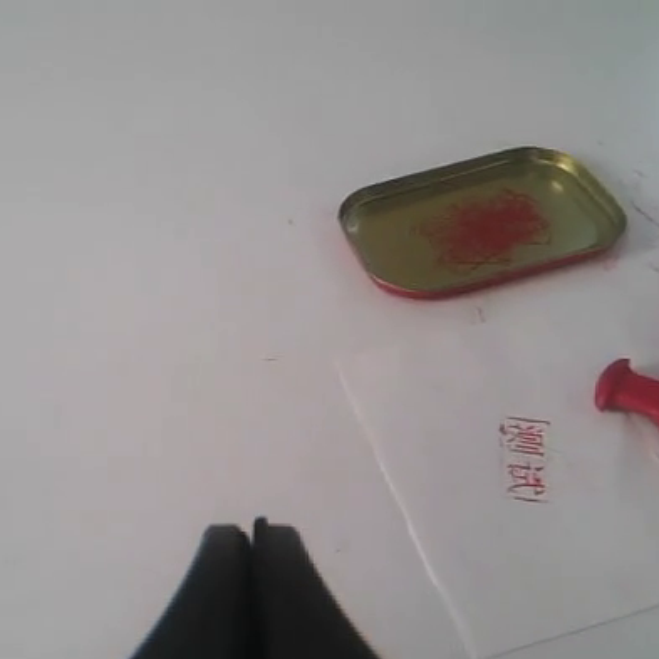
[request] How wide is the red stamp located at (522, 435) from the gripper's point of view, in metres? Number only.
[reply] 0.017
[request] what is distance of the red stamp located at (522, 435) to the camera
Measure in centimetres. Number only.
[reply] 33.3
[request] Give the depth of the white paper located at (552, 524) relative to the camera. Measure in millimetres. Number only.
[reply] 305
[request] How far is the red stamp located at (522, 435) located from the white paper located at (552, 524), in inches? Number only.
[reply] 1.6
